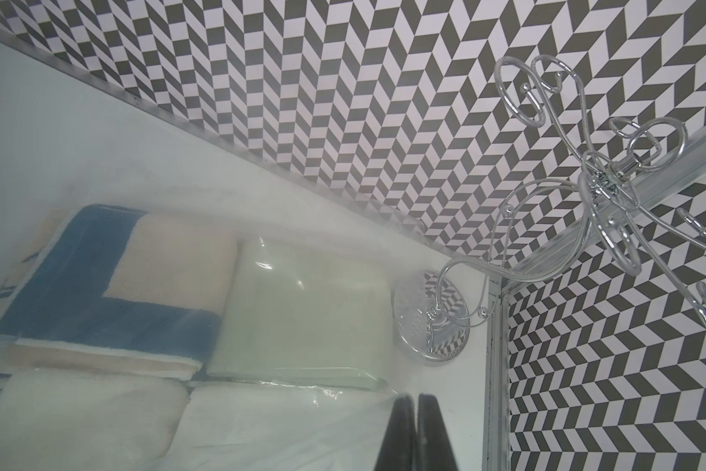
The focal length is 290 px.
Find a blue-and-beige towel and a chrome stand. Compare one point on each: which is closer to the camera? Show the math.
Blue-and-beige towel: at (117, 299), depth ≈ 31.5 cm
Chrome stand: at (424, 313), depth ≈ 49.5 cm
Depths: 31.5 < 49.5
Answer: blue-and-beige towel
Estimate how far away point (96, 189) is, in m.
0.368
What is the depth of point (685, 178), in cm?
34.9
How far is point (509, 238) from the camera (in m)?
0.538
